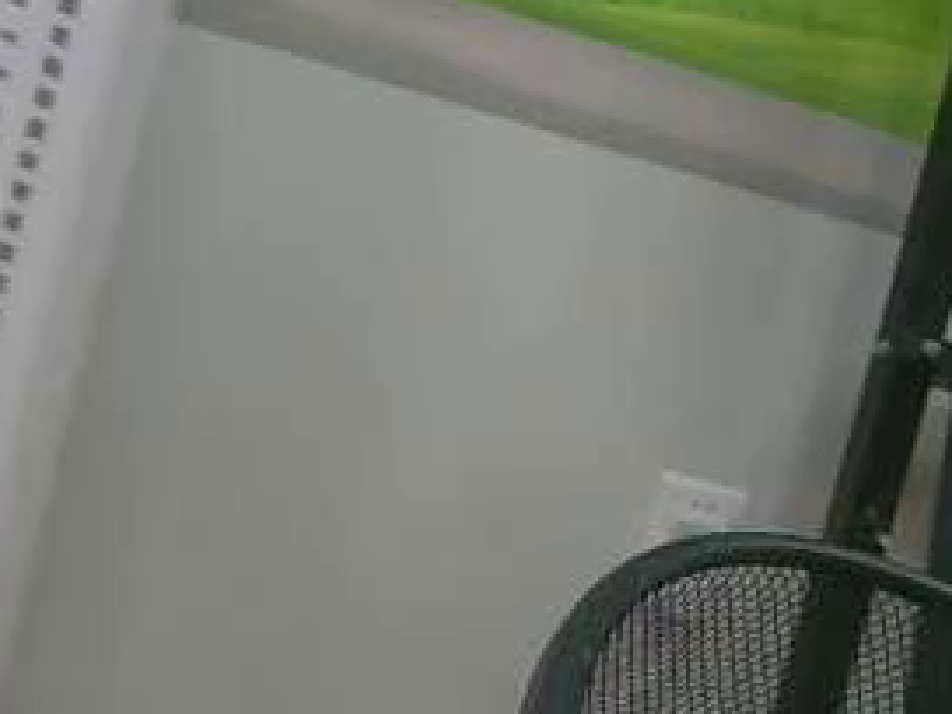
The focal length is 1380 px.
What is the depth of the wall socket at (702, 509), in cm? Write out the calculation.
Actual size ~ 8.1 cm
Opposite edges: (652, 509), (743, 509)
Size in the image = 743 - 652 = 91 px
Distance = focal length * actual size / size in the image = 1380 * 8.1 / 91 = 122.8 cm
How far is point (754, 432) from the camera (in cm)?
121.7
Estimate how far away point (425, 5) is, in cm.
113.5
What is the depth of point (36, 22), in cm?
59.5
